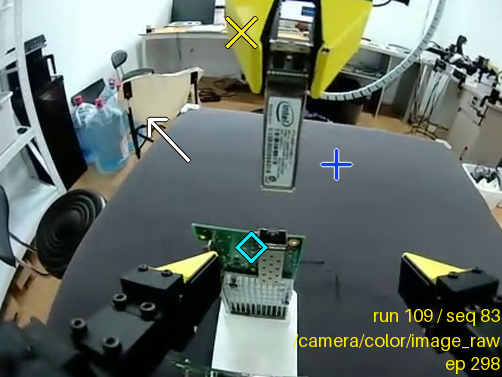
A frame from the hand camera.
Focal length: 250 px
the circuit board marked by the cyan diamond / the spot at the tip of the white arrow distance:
137.6 cm.
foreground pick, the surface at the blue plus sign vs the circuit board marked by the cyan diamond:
The circuit board marked by the cyan diamond.
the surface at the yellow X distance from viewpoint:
9.5 cm.
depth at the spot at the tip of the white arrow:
131.8 cm.
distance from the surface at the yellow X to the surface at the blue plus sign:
37.9 cm.
